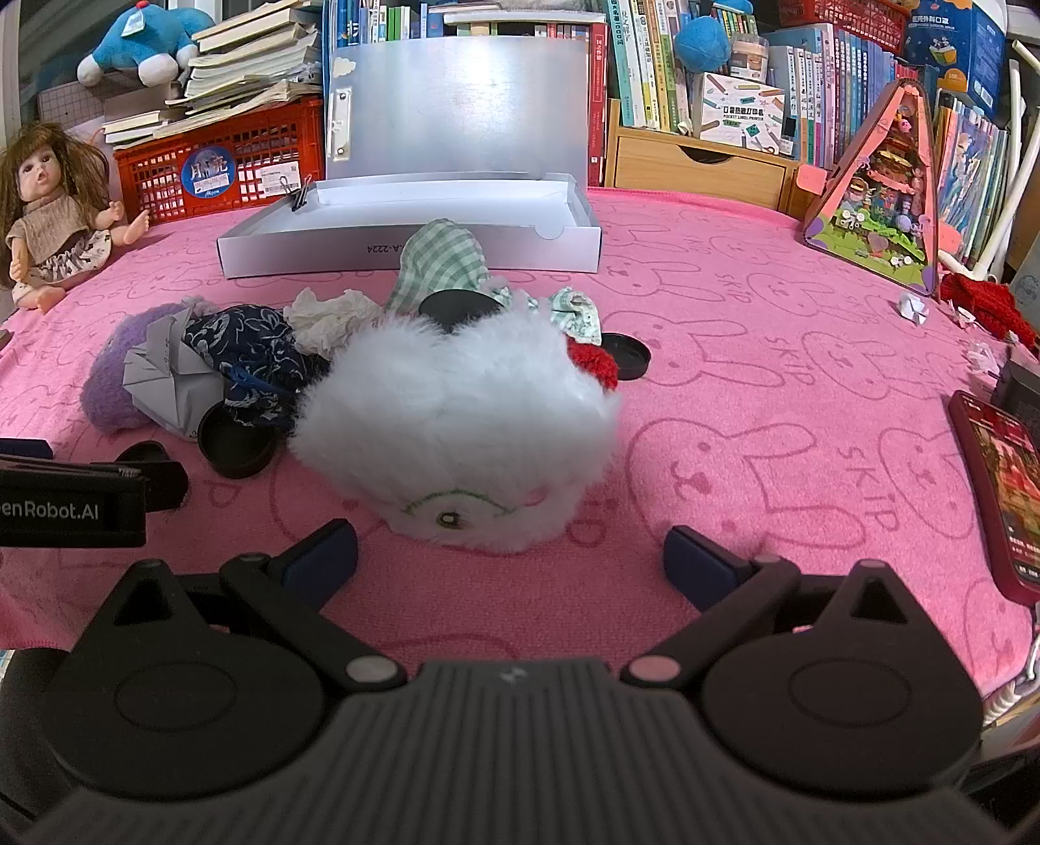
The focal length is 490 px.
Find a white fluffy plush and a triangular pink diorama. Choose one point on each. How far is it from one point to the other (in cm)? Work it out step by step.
White fluffy plush: pixel (455, 429), depth ~ 11.8 cm
Triangular pink diorama: pixel (878, 189), depth ~ 39.0 cm
Offset across the image ~ 50.2 cm
Depth offset = 39.0 - 11.8 = 27.2 cm
Total distance = sqrt(offset across the image**2 + depth offset**2) = sqrt(50.2**2 + 27.2**2) = 57.1 cm
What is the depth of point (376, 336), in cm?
12.9
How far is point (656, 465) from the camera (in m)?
0.187
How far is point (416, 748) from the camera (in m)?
0.042
